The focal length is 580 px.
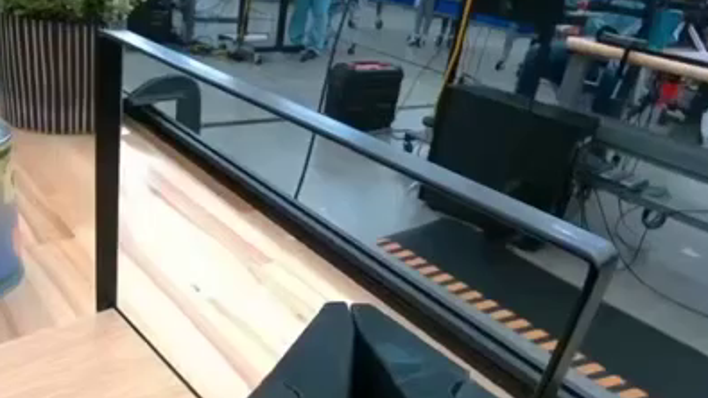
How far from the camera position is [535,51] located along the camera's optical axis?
2.874 m

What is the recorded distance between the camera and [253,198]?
0.530 meters

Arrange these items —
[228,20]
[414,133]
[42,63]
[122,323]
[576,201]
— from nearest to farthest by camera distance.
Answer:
[122,323] < [42,63] < [576,201] < [414,133] < [228,20]

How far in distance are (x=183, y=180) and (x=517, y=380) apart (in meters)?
0.353

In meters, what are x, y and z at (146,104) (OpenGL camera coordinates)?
(-0.250, 0.113, -0.680)

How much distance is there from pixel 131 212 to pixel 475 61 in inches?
216.12

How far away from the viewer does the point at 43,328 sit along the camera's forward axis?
32.5cm

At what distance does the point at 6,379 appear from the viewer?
0.284 m

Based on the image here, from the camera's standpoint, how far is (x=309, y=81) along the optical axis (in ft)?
14.650

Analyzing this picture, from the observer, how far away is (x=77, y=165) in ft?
1.761

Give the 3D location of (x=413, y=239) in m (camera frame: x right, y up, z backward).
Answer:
(0.240, -0.170, -2.447)

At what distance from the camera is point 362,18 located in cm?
625.1

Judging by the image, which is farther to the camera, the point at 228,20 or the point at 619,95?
the point at 228,20

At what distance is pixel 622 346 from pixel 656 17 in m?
1.418

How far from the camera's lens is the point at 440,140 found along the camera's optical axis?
272.6cm

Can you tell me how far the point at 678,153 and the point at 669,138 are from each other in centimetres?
6.7

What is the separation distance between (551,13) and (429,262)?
134.2 cm

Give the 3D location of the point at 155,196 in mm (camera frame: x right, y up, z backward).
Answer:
(-179, 2, -508)

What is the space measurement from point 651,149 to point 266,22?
12.274ft

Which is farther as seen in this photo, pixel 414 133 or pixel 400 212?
pixel 414 133

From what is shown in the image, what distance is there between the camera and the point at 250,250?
0.454 metres

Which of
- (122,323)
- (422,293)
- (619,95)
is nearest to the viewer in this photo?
(122,323)

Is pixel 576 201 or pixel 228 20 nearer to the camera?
pixel 576 201
